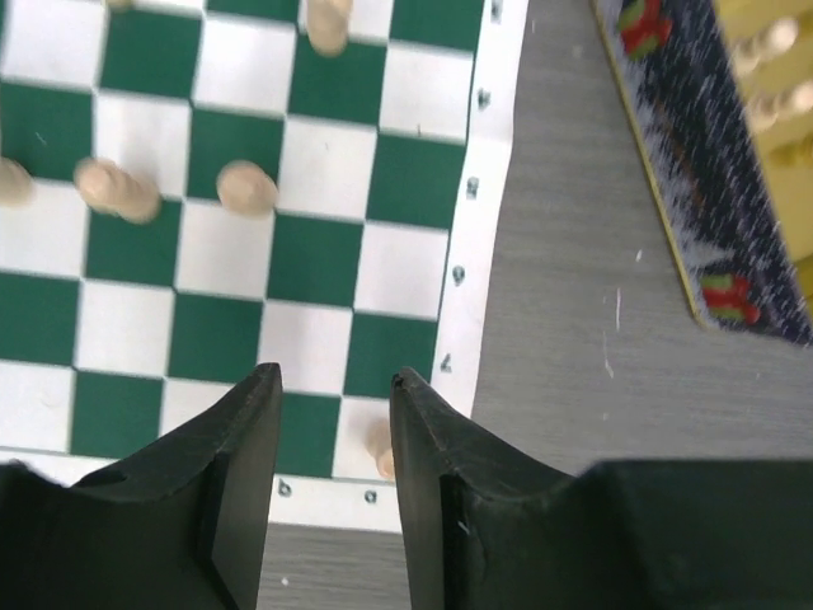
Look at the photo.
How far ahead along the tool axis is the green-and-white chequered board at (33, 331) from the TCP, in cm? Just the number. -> 5.5
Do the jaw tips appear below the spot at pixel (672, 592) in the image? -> no
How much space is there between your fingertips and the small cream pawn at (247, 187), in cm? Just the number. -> 6.9
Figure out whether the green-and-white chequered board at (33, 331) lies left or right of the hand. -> left
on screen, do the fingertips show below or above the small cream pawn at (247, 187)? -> below
